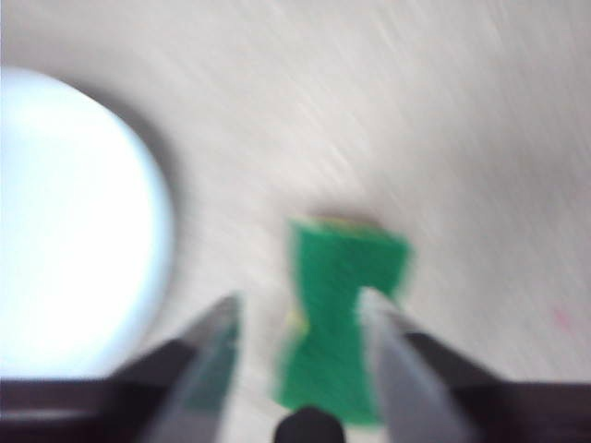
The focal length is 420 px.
Measure the straight-line distance from the surface at (151, 277) to the surface at (158, 298). (in mm) Digits only.
14
Depth estimate for the surface at (375, 222), please. (in mm) Digits only.
261
plate visible?
Yes
